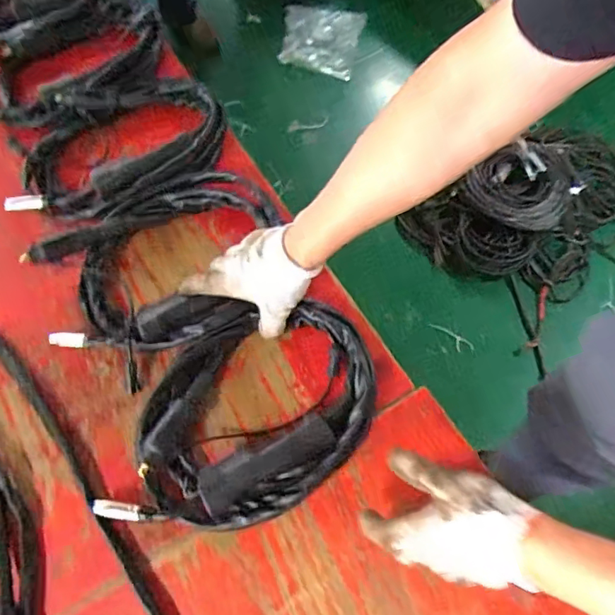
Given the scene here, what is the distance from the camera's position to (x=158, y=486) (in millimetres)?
552

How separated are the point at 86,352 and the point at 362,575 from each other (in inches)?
16.57

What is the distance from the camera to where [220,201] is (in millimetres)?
700

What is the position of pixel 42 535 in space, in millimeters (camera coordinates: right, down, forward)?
(-289, 249, 556)

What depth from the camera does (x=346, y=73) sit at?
6.172ft

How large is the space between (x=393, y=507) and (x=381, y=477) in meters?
0.03

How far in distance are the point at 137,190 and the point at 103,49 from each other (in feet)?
1.22

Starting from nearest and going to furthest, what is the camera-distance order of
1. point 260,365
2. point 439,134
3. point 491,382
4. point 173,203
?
point 439,134, point 260,365, point 173,203, point 491,382

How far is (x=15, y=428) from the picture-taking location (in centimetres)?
61.3

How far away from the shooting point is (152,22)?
0.86m

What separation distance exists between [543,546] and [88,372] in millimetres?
533

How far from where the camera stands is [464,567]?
1.447 ft

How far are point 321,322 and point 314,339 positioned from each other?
0.142ft

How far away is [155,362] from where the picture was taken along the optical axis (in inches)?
24.61

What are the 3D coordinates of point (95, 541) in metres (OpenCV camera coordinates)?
(-0.230, 0.255, 0.554)

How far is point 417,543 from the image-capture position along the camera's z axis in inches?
18.03

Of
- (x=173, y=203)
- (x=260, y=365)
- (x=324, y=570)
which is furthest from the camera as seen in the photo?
(x=173, y=203)

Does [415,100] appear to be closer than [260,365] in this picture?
Yes

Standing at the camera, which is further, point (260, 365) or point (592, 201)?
point (592, 201)

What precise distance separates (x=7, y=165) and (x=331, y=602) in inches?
28.68

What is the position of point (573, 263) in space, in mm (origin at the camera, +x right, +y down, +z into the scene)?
(744, -123, 1425)

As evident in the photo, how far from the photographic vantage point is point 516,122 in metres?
0.40
